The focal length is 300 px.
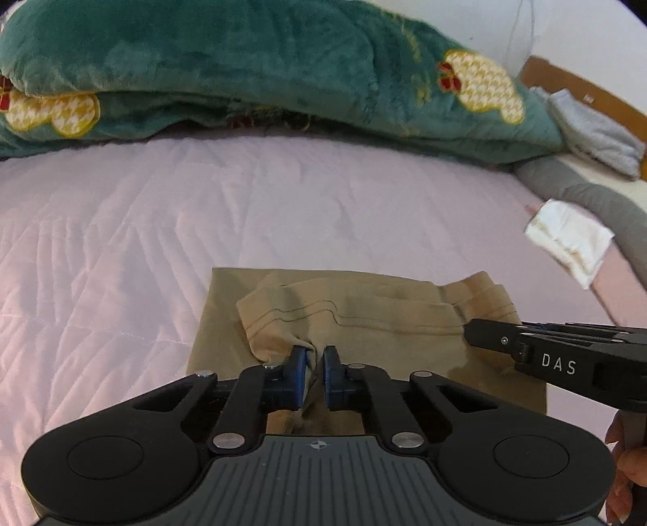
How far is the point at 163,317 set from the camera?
0.673 ft

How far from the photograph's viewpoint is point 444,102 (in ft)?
1.556

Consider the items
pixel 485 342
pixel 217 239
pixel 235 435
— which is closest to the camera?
pixel 235 435

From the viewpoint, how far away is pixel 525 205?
0.585 meters

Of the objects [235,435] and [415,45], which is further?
[415,45]

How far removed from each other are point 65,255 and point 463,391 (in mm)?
321

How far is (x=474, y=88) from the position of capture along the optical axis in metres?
0.475

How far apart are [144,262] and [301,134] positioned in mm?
392

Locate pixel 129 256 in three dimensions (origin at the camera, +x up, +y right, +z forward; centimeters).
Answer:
(2.3, -17.0, 23.6)

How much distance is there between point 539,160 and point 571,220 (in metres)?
0.342

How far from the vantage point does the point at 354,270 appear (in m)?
0.291

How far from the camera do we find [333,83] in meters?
0.405

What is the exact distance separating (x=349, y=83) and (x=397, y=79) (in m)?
0.099

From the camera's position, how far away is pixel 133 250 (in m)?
0.243

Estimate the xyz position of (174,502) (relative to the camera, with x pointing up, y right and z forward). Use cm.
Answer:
(-4.0, -2.6, 3.9)

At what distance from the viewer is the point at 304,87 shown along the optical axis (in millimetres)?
395

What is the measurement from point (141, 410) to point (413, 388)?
8.3 centimetres

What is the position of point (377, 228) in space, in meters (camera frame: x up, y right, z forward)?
(0.063, 0.070, 0.351)

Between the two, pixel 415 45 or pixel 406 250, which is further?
pixel 415 45

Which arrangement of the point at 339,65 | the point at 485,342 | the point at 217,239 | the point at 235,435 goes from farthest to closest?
the point at 339,65 > the point at 217,239 > the point at 485,342 > the point at 235,435

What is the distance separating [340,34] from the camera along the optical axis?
1.229 ft

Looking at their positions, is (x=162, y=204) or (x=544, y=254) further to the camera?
(x=544, y=254)

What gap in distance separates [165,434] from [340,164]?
1.507ft
